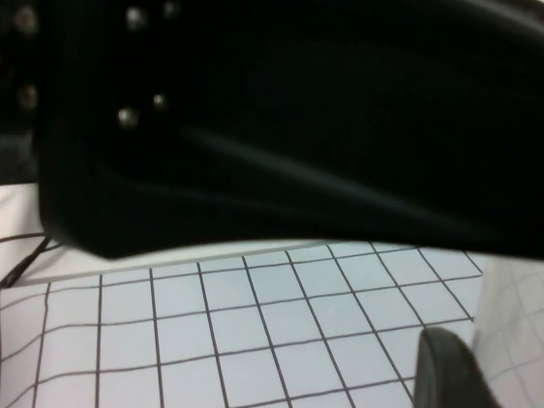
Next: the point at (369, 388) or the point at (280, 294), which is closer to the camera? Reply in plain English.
Between the point at (369, 388) and the point at (280, 294), the one that comes first in depth is the point at (369, 388).
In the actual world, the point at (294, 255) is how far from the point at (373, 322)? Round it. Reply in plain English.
The point at (294, 255) and the point at (373, 322) sit about 11 centimeters from each other.
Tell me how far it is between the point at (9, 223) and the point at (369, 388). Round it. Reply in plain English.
The segment joining the point at (9, 223) and the point at (369, 388) has a length of 37 centimeters.
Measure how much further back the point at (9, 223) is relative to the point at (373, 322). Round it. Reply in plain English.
The camera's distance to the point at (9, 223) is greater than its distance to the point at (373, 322) by 10 centimeters.
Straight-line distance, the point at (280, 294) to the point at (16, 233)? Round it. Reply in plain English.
Measured in 3D, the distance from the point at (280, 294) to the point at (16, 233) is 26 centimeters.
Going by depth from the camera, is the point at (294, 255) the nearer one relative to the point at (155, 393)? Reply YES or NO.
NO
